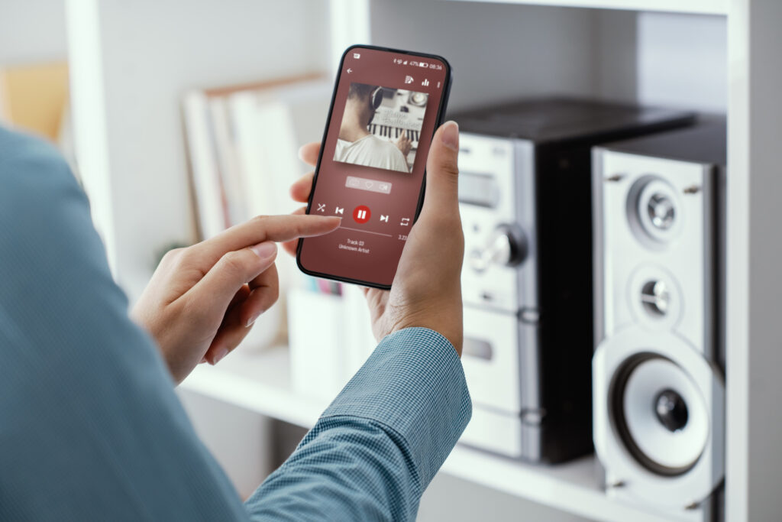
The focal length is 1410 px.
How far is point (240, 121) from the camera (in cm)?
149.7
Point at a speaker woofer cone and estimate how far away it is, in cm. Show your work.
Position in the image: (659, 415)
Edge pixels: (634, 355), (684, 473)
Apparent span = √((684 - 634)² + (473 - 355)²) = 128 px
Actual span ≈ 10.3 cm
Distance = focal length · actual span / apparent span = 1410 · 10.3 / 128 = 113.5 cm
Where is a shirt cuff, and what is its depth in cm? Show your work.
Position in the image: (412, 395)
Edge pixels: (380, 342), (449, 453)
Apparent span = √((449 - 380)² + (453 - 342)²) = 131 px
Actual span ≈ 8.0 cm
Distance = focal length · actual span / apparent span = 1410 · 8.0 / 131 = 86.1 cm
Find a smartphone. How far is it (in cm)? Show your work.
Position in the image: (373, 163)
Edge pixels: (344, 280), (399, 50)
Apparent span = √((399 - 344)² + (280 - 50)²) = 236 px
Actual span ≈ 17.4 cm
Distance = focal length · actual span / apparent span = 1410 · 17.4 / 236 = 104.0 cm
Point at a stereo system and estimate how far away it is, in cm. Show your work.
Position in the image: (535, 267)
Edge pixels: (520, 455), (551, 98)
Apparent span = √((551 - 520)² + (455 - 98)²) = 358 px
Actual span ≈ 30.7 cm
Distance = focal length · actual span / apparent span = 1410 · 30.7 / 358 = 120.9 cm
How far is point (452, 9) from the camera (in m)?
1.31
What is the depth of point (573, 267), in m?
1.21
